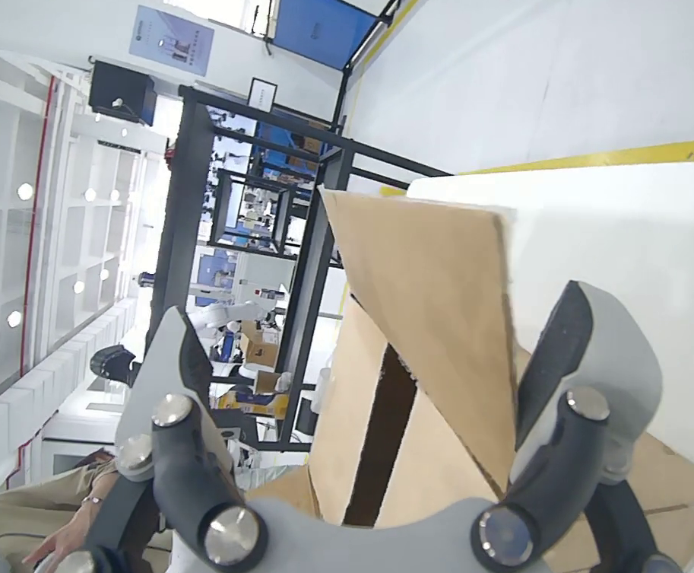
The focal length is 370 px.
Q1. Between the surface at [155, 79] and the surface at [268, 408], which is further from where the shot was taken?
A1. The surface at [155, 79]

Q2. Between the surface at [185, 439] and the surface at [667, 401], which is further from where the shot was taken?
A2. The surface at [667, 401]

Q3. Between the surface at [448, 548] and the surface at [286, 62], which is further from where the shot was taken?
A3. The surface at [286, 62]

